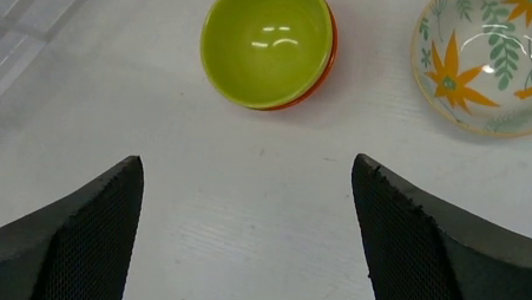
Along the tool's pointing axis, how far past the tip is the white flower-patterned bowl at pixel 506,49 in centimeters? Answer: 18.0
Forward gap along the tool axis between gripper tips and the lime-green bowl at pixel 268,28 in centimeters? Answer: 22.3
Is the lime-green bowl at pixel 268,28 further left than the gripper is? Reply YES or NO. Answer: NO
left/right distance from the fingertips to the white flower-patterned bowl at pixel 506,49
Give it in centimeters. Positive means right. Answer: +20.1
